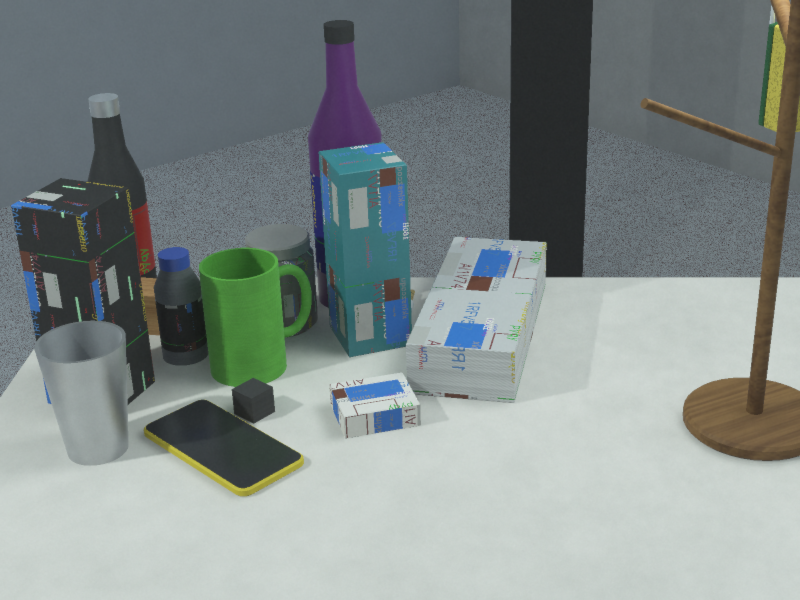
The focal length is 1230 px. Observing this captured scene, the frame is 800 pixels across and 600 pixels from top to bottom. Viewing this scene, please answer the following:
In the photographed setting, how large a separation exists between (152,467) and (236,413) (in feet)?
0.339

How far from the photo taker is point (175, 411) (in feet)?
3.709

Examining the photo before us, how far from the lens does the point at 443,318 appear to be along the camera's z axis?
46.41 inches

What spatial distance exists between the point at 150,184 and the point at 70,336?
3.149 metres

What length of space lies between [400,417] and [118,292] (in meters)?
0.280

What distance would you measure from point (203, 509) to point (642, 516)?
355mm

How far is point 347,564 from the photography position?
938mm

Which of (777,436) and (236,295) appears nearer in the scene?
(777,436)

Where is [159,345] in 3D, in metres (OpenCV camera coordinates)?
(-0.247, 0.047, 1.264)

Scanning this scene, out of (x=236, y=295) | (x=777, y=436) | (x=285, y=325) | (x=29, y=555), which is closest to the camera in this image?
(x=29, y=555)

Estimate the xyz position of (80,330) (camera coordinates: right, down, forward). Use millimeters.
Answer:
(-280, 27, 1078)

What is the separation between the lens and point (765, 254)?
3.342 ft

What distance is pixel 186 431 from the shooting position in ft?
3.606

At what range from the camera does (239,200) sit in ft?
13.094

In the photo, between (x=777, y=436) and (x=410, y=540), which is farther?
(x=777, y=436)

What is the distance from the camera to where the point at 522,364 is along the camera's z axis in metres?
1.183

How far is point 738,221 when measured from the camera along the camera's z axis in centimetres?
370.9
